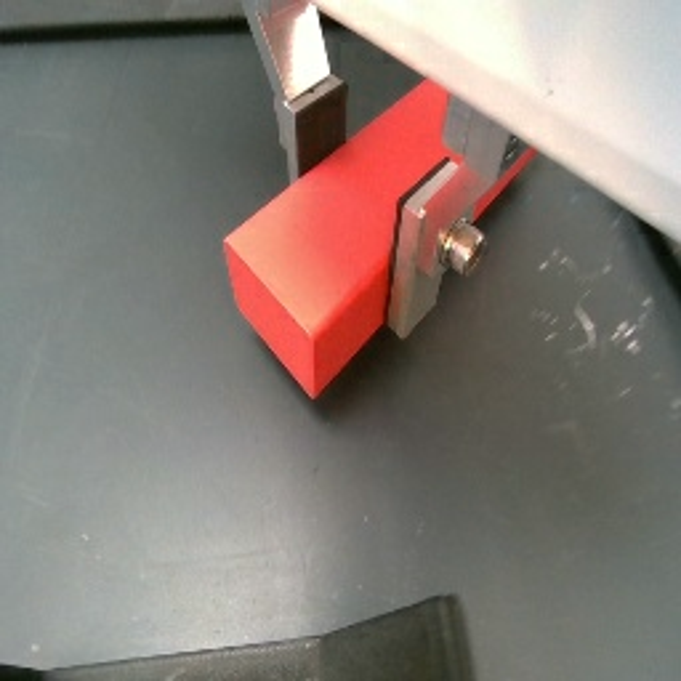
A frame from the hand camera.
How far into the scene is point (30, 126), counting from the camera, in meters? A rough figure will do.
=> Roughly 0.21 m.
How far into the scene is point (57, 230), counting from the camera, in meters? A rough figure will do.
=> Roughly 0.18 m.
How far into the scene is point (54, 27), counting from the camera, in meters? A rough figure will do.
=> Roughly 0.25 m.
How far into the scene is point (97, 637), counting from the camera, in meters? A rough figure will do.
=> Roughly 0.11 m.
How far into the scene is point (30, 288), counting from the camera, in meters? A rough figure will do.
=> Roughly 0.17 m.
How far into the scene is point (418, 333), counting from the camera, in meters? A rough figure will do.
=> Roughly 0.16 m.
